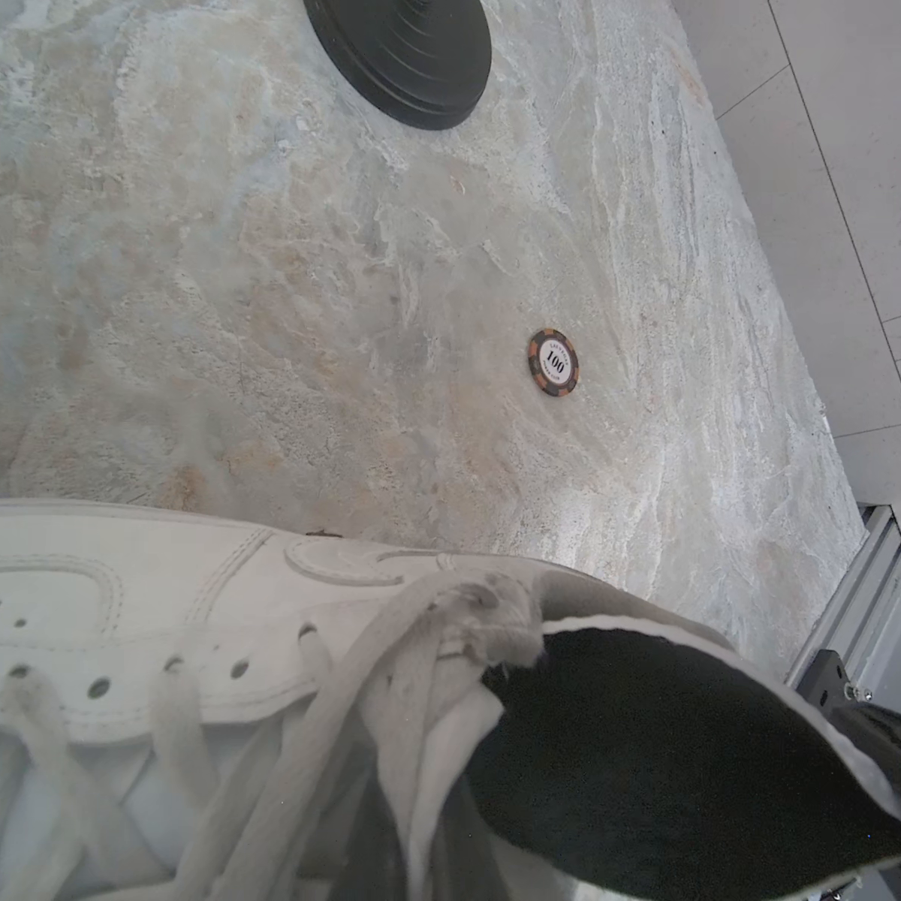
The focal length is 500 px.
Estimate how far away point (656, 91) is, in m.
0.41
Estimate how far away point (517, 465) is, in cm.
28.2
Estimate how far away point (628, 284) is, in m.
0.36
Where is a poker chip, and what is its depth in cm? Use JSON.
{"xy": [553, 364], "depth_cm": 30.6}
